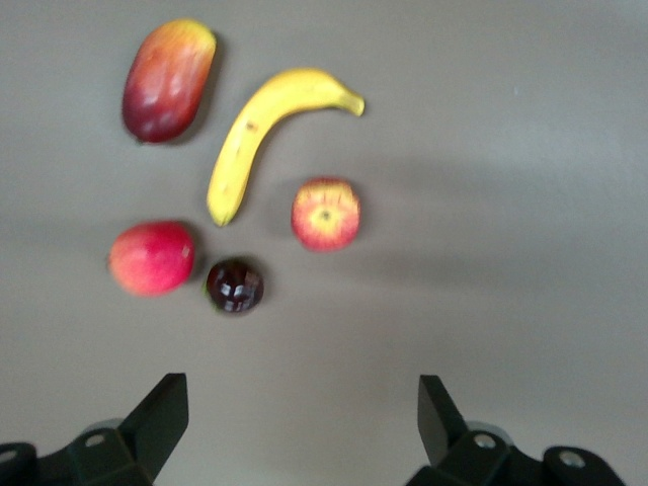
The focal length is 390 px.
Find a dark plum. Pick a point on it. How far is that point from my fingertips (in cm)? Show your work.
Where the fingertips would meet: pixel (302, 395), depth ≈ 16.4 cm
Dark plum: pixel (235, 284), depth ≈ 39.0 cm
Forward = object depth - fingertip depth = 39.0 - 16.4 = 22.6 cm
Right of the fingertips ≈ -8.1 cm
Down from the fingertips ≈ -2.6 cm
Straight-line distance = sqrt(forward^2 + right^2 + down^2) = sqrt(22.6^2 + (-8.1)^2 + (-2.6)^2) = 24.1 cm
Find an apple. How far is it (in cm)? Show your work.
Position in the image: (325, 218)
Opposite edges: (292, 214), (359, 214)
Span in pixels = 359 - 292 = 67 px
Actual span ≈ 6.3 cm
Depth = focal length * actual span / span in pixels = 390 * 6.3 / 67 = 36.7 cm
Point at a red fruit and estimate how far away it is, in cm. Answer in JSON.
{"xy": [169, 70], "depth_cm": 34.4}
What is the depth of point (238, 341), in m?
0.461
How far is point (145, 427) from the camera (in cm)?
11.7
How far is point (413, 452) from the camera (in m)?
0.497
